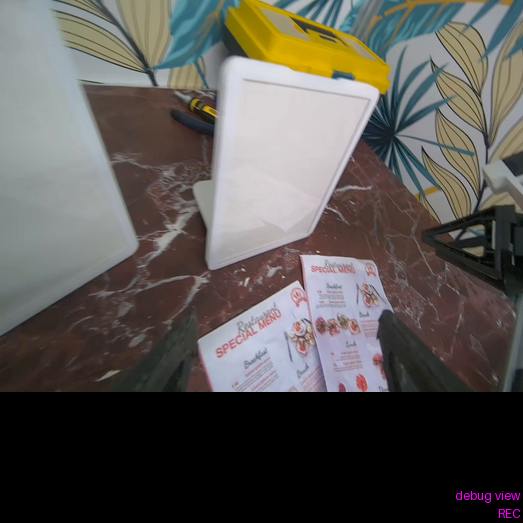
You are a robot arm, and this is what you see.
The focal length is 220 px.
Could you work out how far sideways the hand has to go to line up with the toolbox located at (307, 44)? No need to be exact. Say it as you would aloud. Three centimetres to the right.
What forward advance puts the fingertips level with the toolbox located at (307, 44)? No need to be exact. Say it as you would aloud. Thirty-six centimetres.
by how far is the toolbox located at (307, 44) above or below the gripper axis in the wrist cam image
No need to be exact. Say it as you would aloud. Thirteen centimetres up.
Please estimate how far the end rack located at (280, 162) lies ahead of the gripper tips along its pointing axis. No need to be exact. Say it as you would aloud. Fifteen centimetres.
